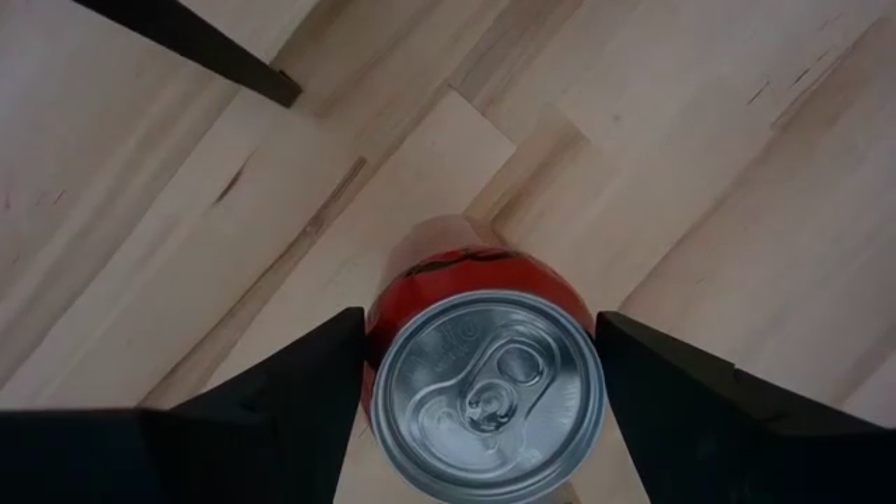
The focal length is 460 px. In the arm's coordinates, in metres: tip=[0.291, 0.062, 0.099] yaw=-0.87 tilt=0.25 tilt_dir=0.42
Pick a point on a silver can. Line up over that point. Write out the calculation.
Silver can: at (486, 412)
Where the gripper would land: (492, 335)
Error right in the picture: about -0.003 m
Error up in the picture: about -0.014 m
Picture right, in the arm's axes = (cos(yaw), sin(yaw)) = (cos(-0.87), sin(-0.87)) = (0.645, -0.764)
Picture up, in the arm's axes = (-sin(yaw), cos(yaw)) = (0.764, 0.645)
Move = error right * picture right + error up * picture up = -0.003 * (0.645, -0.764) + (-0.014) * (0.764, 0.645) = (-0.013, -0.007) m
Goal = tip + move = (0.291, 0.062) + (-0.013, -0.007) = (0.278, 0.055) m
Length of the move = sqrt((-0.013)^2 + (-0.007)^2) = 0.015 m
Lined up before moving (within 0.02 m)? 0.015 < 0.02, so yes
